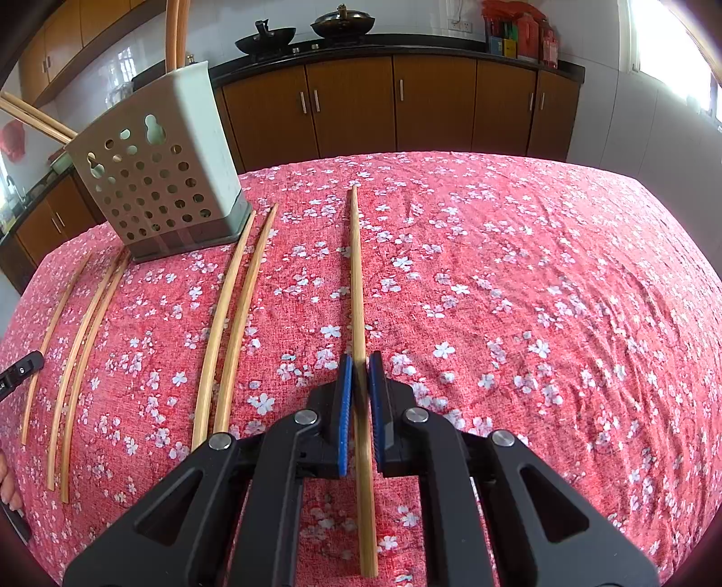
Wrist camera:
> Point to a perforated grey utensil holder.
(158, 180)
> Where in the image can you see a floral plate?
Not in this picture.
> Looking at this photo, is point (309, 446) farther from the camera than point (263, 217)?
No.
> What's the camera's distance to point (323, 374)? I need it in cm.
13.1
